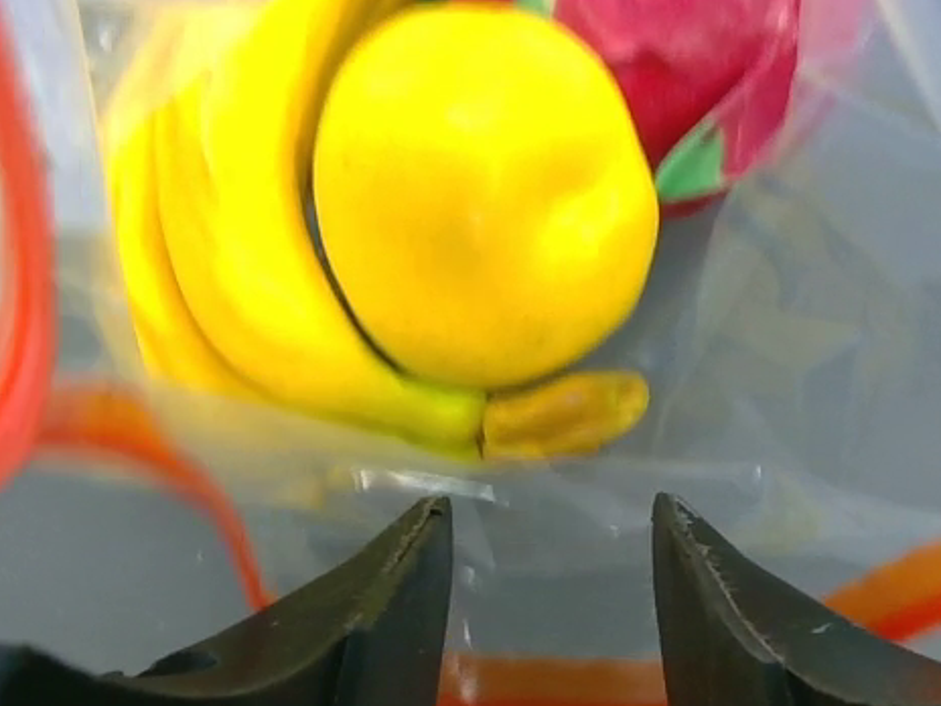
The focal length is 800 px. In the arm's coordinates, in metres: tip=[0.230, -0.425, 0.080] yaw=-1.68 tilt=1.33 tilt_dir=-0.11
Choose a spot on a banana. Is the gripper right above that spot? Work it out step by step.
Banana: pixel (209, 270)
Where the gripper would land: (557, 593)
Error right in the picture ≈ -0.072 m
Error up in the picture ≈ 0.053 m
Picture right, in the arm's axes = (cos(yaw), sin(yaw)) = (cos(-1.68), sin(-1.68)) = (-0.109, -0.994)
Picture up, in the arm's axes = (-sin(yaw), cos(yaw)) = (0.994, -0.109)
Move = error right × picture right + error up × picture up = -0.072 × (-0.109, -0.994) + 0.053 × (0.994, -0.109) = (0.061, 0.066) m
New position = tip + move = (0.230, -0.425) + (0.061, 0.066) = (0.291, -0.359) m
Distance to move = √(0.061² + 0.066²) = 0.090 m
Lined up (within 0.02 m)? 0.090 ≥ 0.02, so no
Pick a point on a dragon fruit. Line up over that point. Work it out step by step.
Dragon fruit: pixel (676, 9)
Where the gripper would land: (557, 593)
Error right in the picture ≈ 0.029 m
Error up in the picture ≈ 0.105 m
Picture right, in the arm's axes = (cos(yaw), sin(yaw)) = (cos(-1.68), sin(-1.68)) = (-0.109, -0.994)
Picture up, in the arm's axes = (-sin(yaw), cos(yaw)) = (0.994, -0.109)
Move = error right × picture right + error up × picture up = 0.029 × (-0.109, -0.994) + 0.105 × (0.994, -0.109) = (0.101, -0.040) m
New position = tip + move = (0.230, -0.425) + (0.101, -0.040) = (0.331, -0.465) m
Distance to move = √(0.101² + (-0.040)²) = 0.109 m
Lined up to begin with (within 0.02 m)? 0.109 ≥ 0.02, so no
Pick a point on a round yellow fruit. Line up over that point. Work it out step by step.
Round yellow fruit: pixel (483, 191)
Where the gripper would land: (557, 593)
Error right in the picture ≈ -0.011 m
Error up in the picture ≈ 0.058 m
Picture right, in the arm's axes = (cos(yaw), sin(yaw)) = (cos(-1.68), sin(-1.68)) = (-0.109, -0.994)
Picture up, in the arm's axes = (-sin(yaw), cos(yaw)) = (0.994, -0.109)
Move = error right × picture right + error up × picture up = -0.011 × (-0.109, -0.994) + 0.058 × (0.994, -0.109) = (0.059, 0.005) m
New position = tip + move = (0.230, -0.425) + (0.059, 0.005) = (0.289, -0.420) m
Distance to move = √(0.059² + 0.005²) = 0.059 m
Lined up to begin with (within 0.02 m)? 0.059 ≥ 0.02, so no
